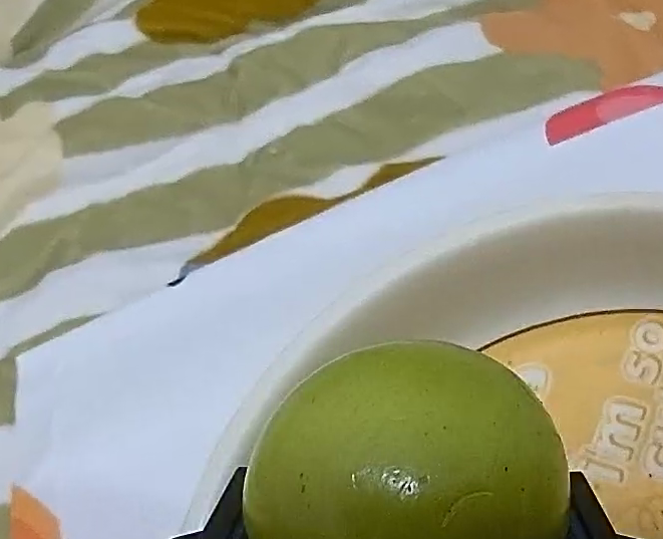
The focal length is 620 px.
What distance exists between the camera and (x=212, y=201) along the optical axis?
0.516 m

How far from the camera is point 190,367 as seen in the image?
0.187 meters

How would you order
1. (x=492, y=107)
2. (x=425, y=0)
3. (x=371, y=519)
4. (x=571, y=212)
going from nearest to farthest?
(x=371, y=519), (x=571, y=212), (x=492, y=107), (x=425, y=0)

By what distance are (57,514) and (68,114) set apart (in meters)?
0.531

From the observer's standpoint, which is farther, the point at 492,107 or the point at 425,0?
the point at 425,0

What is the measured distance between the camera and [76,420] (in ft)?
0.611

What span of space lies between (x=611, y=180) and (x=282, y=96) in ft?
1.376

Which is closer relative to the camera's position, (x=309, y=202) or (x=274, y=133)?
(x=309, y=202)

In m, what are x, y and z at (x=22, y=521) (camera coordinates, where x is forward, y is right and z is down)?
(0.166, -0.100, 0.075)

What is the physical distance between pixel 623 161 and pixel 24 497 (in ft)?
0.745

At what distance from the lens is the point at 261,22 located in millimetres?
640

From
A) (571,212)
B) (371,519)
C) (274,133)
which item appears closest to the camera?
(371,519)

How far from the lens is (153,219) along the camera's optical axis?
1.695 ft

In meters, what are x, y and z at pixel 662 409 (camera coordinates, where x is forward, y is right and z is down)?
(0.132, 0.080, 0.033)

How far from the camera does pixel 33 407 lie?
20.0 cm

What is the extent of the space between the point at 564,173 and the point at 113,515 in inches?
7.08

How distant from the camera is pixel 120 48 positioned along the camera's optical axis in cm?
66.8

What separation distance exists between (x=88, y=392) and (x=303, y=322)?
0.077 m

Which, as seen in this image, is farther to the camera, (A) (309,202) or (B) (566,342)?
(A) (309,202)

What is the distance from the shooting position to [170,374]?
7.38 inches

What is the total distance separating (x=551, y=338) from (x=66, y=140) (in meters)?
0.546

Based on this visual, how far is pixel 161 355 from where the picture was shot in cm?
19.5

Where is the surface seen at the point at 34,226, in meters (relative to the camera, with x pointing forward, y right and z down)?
(0.537, -0.282, -0.045)
